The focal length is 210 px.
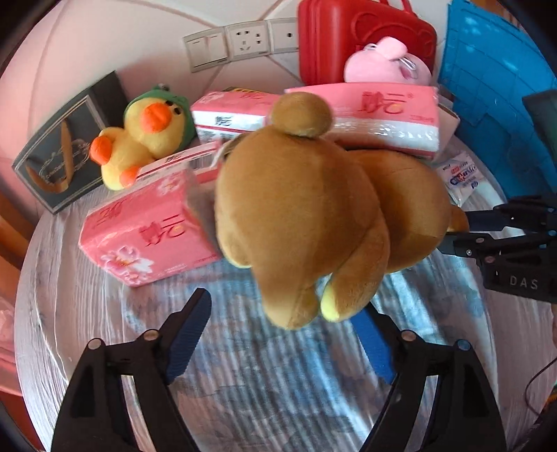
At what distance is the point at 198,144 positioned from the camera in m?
0.305

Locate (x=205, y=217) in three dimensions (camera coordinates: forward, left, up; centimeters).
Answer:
(16.4, 5.7, 1.4)

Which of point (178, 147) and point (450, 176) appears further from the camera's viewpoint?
point (178, 147)

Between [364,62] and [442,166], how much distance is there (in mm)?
173

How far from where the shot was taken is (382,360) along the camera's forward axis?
67 mm

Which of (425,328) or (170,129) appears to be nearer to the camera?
(425,328)

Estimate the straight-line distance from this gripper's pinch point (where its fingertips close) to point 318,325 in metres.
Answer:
0.064

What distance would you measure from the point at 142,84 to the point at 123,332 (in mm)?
426

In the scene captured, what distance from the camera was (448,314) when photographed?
5.90 inches

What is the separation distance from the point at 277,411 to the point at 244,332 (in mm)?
76

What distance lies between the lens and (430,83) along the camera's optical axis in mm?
164

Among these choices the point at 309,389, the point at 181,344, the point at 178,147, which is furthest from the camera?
the point at 178,147

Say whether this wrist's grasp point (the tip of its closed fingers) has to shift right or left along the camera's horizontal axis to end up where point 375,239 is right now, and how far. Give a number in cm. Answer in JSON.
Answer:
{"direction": "right", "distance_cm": 4.4}

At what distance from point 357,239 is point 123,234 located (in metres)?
0.156

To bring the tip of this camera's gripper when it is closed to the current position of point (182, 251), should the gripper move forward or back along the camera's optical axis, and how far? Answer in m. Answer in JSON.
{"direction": "forward", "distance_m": 0.036}

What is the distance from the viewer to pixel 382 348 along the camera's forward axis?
69mm

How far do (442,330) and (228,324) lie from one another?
0.665 ft

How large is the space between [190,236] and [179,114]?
21.6 cm

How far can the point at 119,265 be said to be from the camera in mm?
152

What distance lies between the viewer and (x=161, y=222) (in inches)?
5.42

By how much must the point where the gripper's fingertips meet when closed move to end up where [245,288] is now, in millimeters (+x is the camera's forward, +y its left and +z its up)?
(56, 28, -14)

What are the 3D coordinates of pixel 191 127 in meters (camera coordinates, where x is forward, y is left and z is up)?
(0.282, 0.131, 0.166)

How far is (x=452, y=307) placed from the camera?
15.2cm

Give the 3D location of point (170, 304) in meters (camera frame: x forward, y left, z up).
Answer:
(0.183, 0.104, -0.068)

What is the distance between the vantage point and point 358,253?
0.087m

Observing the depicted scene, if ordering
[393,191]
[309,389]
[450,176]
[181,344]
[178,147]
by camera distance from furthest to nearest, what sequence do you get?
1. [178,147]
2. [450,176]
3. [309,389]
4. [393,191]
5. [181,344]

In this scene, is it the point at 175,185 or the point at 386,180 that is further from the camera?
the point at 175,185
